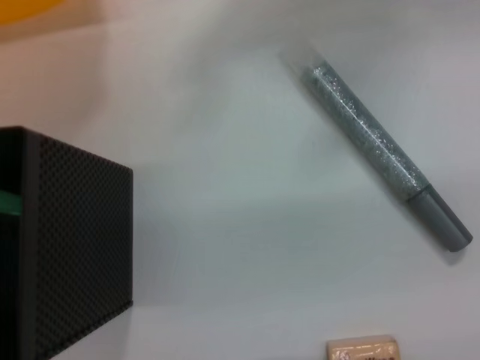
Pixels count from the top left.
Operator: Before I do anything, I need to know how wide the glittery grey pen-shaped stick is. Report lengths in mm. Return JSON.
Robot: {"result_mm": 16}
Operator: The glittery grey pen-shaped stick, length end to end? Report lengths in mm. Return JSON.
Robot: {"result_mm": 131}
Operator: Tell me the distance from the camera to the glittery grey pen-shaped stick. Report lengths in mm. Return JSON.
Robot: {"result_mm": 221}
